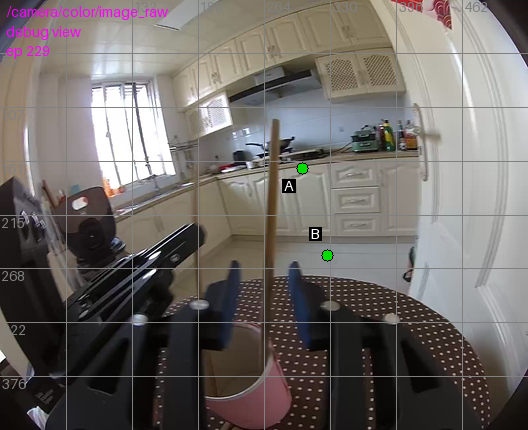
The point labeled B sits 1.46 meters from the camera.
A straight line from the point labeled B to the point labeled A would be 0.68 meters long.
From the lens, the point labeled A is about 1.50 meters away.
